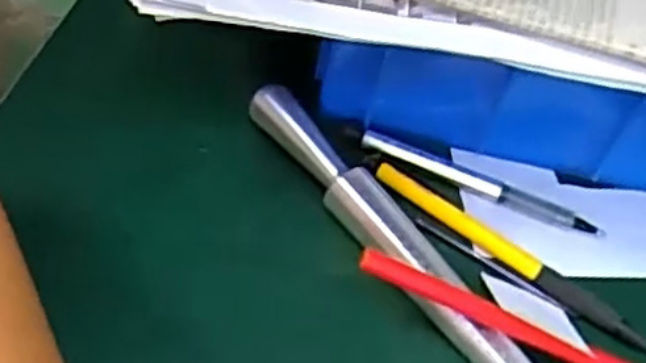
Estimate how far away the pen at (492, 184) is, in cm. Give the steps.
Opposite edges: (362, 135), (599, 233)
Physical size across the line of sight ≈ 12.0 cm
Size in pixels = √((599 − 362)² + (233 − 135)²) = 256 px
Focal length ≈ 840 px
Distance = focal length × physical size ÷ size in pixels = 840 × 12.0 ÷ 256 = 39.4 cm
